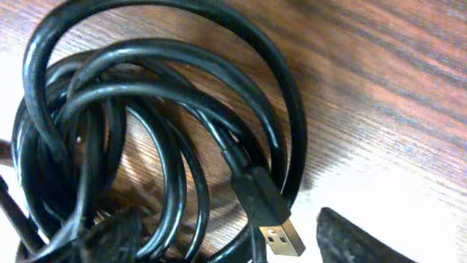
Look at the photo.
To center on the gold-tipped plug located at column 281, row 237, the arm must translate right.
